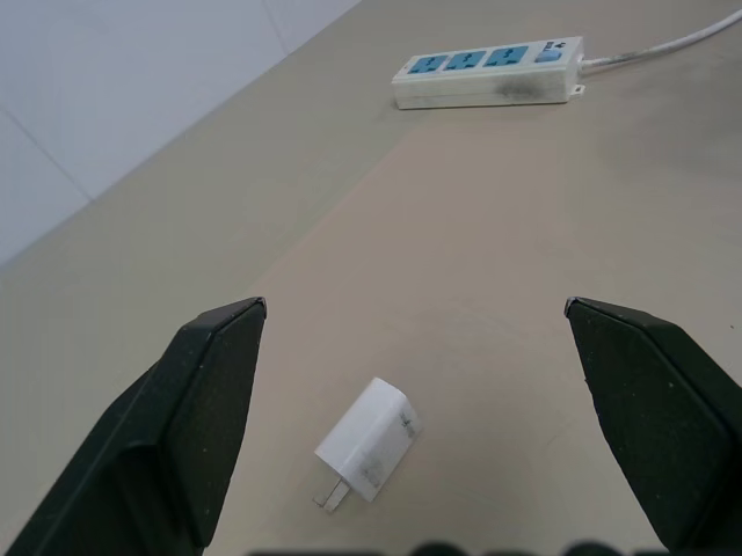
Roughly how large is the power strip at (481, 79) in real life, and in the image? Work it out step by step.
Physical size ≈ 16.7 cm
Opposite edges: (394, 90), (579, 68)
Apparent size = √((579 − 394)² + (90 − 68)²) = 186 px
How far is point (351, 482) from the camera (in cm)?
19.3
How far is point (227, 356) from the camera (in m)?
0.078
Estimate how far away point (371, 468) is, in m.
0.202
